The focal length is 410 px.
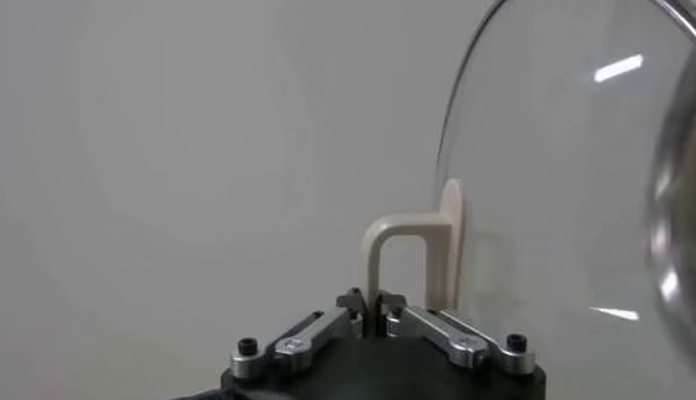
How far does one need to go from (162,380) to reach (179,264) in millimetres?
167

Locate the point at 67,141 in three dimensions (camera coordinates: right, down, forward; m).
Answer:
(-0.416, -0.087, 0.595)

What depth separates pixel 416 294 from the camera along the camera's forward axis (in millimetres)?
541

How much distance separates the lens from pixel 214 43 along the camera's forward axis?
58.4 cm

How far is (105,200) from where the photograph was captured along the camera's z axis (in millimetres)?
587

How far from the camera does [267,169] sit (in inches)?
22.12

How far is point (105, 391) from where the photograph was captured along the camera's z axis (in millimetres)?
587

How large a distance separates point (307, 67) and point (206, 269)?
31.6 centimetres

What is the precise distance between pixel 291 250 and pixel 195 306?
0.160m

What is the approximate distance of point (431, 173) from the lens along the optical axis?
546 mm

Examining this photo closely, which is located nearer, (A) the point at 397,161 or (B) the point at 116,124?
(A) the point at 397,161

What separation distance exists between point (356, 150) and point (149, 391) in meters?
0.456

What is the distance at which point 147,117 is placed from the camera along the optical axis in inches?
23.07

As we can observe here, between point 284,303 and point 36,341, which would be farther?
point 36,341

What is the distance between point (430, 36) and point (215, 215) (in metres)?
0.390

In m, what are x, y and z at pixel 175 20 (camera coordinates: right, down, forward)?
(-0.251, -0.261, 0.588)

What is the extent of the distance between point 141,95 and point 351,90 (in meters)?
0.306

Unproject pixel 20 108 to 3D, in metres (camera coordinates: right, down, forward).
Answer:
(-0.492, -0.138, 0.603)

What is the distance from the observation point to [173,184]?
1.890ft

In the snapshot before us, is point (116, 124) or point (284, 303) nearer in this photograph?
point (284, 303)

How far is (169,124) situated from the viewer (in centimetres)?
58.2
